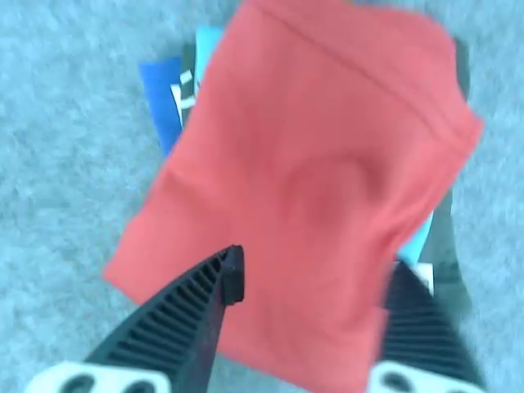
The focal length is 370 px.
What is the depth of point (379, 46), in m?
0.18
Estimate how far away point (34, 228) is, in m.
0.24
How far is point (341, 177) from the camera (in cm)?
17.1
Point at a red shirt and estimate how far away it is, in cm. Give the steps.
Pixel: (327, 164)
Edge pixels: (187, 122), (418, 228)
Apparent span = sqrt((418 - 187)**2 + (228 - 122)**2) = 254 px
True span ~ 12.8 cm
Distance = focal length * true span / apparent span = 370 * 12.8 / 254 = 18.6 cm
